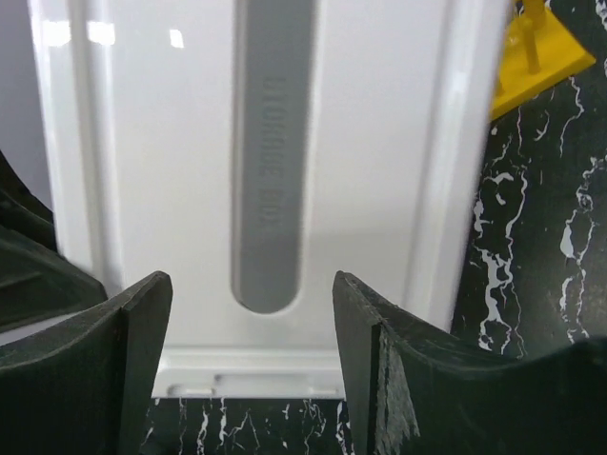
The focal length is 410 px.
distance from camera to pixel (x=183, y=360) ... 0.221 m
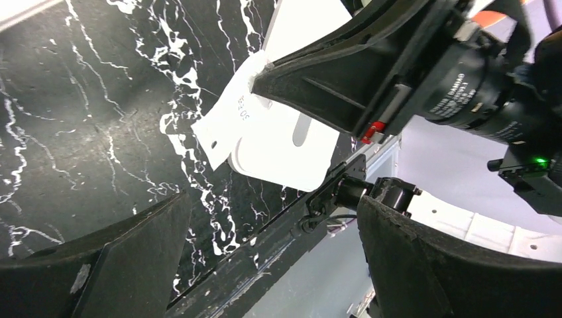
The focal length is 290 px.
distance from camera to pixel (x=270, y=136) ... 0.387 m
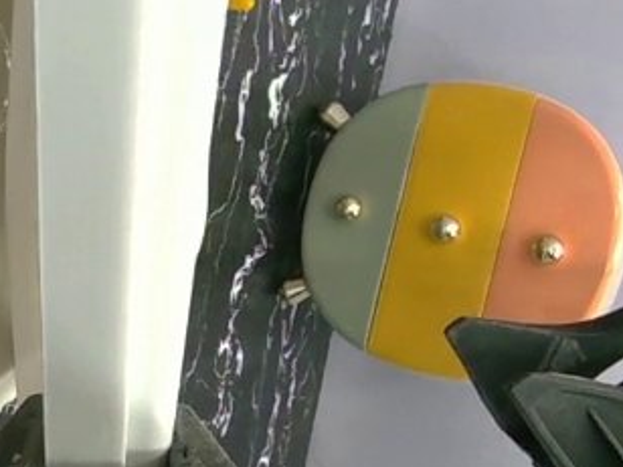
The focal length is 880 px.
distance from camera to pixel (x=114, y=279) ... 0.088 m
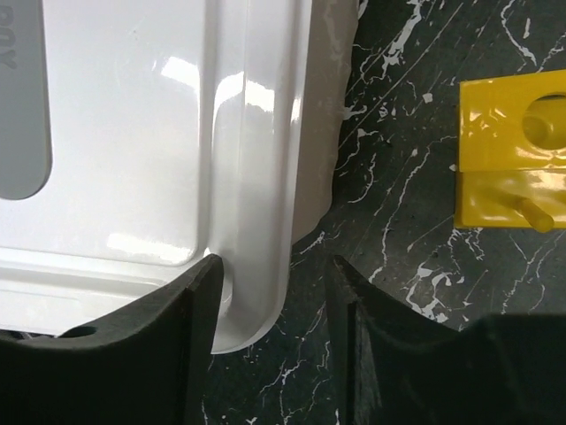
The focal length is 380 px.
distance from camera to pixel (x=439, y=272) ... 0.260 m
